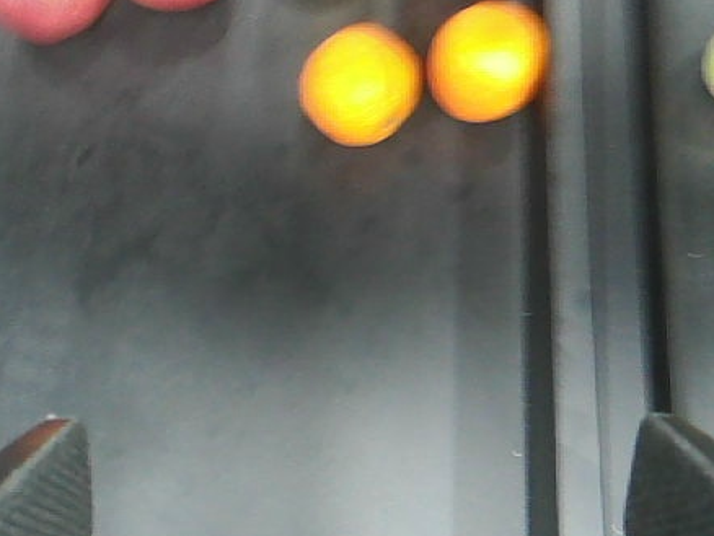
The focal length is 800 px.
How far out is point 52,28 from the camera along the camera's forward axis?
0.562 m

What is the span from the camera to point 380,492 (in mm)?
499

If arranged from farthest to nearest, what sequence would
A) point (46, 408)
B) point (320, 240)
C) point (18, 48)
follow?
point (18, 48)
point (320, 240)
point (46, 408)

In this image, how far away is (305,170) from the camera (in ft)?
1.870

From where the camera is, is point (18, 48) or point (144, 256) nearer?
point (144, 256)

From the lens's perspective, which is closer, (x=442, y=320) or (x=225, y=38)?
(x=442, y=320)

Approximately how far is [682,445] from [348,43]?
1.501 ft

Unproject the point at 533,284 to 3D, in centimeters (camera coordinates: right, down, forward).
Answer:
(11.5, 1.1, 52.7)

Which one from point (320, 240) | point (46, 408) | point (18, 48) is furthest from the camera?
point (18, 48)

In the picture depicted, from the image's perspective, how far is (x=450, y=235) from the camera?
21.84 inches

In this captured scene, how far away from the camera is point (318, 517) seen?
0.494 meters

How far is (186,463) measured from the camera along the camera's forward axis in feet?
1.648

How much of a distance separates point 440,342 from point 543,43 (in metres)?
0.212

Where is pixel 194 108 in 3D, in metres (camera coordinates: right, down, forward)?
(-0.116, -0.115, 0.585)

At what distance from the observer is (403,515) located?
0.495m

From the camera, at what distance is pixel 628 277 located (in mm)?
478

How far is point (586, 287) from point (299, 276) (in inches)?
7.32

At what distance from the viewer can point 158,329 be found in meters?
0.529

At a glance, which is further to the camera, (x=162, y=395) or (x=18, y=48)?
(x=18, y=48)

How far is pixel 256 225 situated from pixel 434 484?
0.208 metres

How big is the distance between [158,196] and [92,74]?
111mm

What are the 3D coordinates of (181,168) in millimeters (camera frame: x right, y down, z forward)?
(-122, -69, 569)

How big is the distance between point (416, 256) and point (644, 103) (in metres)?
0.185
